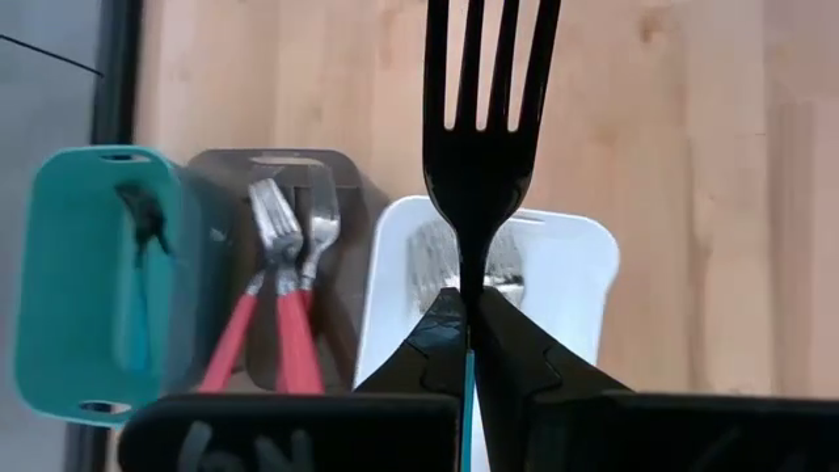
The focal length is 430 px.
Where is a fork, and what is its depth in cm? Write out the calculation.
Pixel: (476, 161)
Opposite edges: (422, 147), (534, 154)
Span in the image = √((534 - 422)² + (154 - 147)²) = 112 px
Actual span ≈ 2.6 cm
Distance = focal length × actual span / span in the image = 430 × 2.6 / 112 = 10.0 cm
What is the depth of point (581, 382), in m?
0.061
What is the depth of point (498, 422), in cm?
7.8
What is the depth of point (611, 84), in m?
0.303
